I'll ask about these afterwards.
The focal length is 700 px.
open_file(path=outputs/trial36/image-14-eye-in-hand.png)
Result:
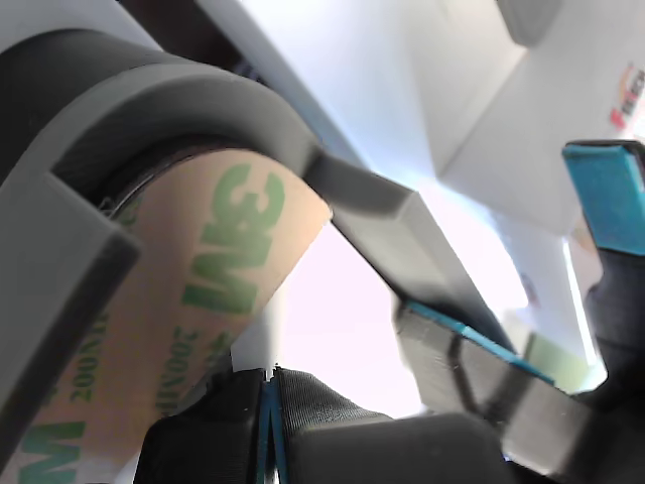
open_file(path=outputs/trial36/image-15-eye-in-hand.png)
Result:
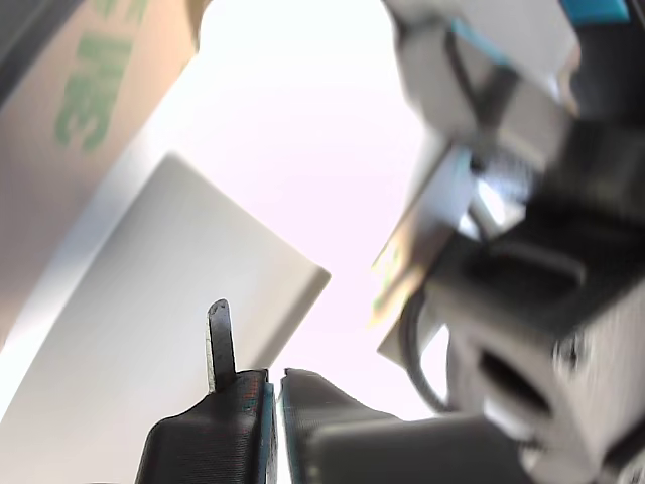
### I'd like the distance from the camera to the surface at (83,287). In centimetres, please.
around 14.0 centimeters

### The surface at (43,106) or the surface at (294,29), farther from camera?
the surface at (294,29)

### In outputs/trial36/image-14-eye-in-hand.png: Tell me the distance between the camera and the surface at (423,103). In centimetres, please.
around 30.4 centimeters

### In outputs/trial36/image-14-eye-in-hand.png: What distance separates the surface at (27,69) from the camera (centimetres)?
around 11.5 centimeters

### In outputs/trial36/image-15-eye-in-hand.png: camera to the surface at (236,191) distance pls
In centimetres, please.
around 16.1 centimeters

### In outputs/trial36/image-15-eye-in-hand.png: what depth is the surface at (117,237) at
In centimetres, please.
around 14.1 centimeters

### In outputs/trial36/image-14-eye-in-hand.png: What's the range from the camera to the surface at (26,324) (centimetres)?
around 7.6 centimeters

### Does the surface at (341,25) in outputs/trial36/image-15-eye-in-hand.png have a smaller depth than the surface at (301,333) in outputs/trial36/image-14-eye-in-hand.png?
no

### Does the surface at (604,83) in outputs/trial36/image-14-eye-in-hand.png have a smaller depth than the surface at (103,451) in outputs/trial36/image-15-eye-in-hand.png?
no

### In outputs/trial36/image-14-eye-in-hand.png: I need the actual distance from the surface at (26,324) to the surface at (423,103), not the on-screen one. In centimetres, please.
around 25.3 centimeters

